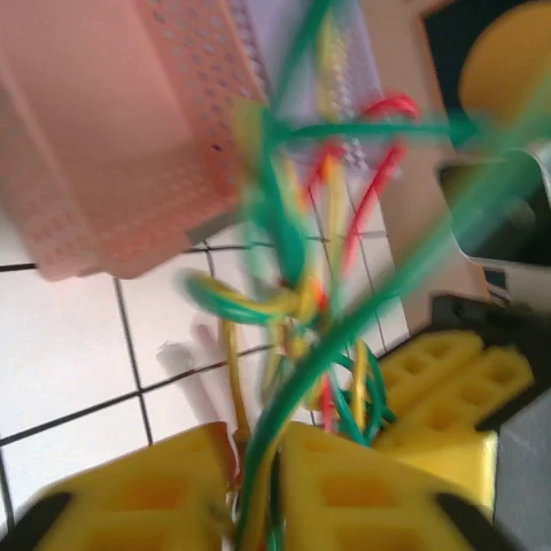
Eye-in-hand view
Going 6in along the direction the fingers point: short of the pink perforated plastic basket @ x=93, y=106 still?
yes
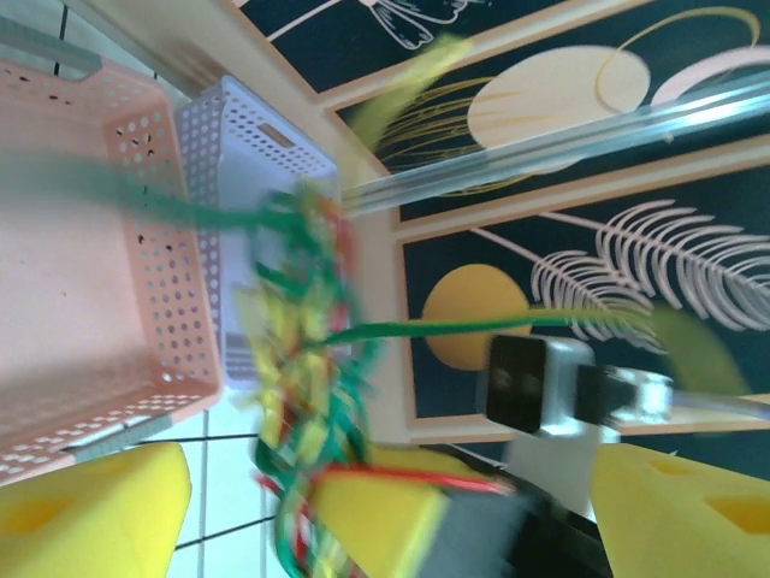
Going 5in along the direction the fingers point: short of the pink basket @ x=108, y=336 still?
yes
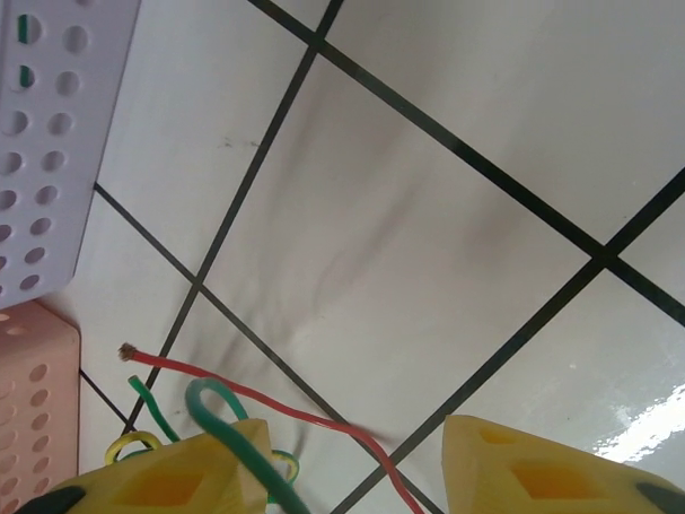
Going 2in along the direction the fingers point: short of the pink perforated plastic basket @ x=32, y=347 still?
yes
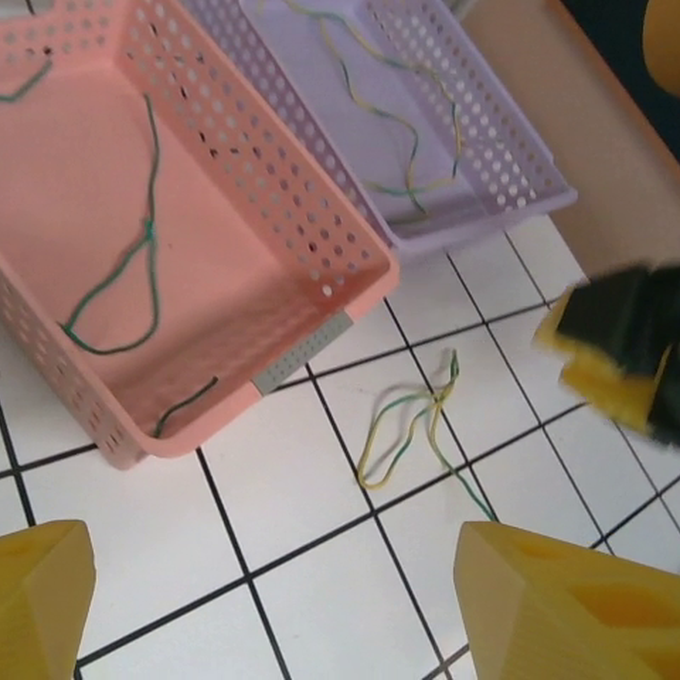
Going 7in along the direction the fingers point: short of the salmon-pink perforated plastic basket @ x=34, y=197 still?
yes
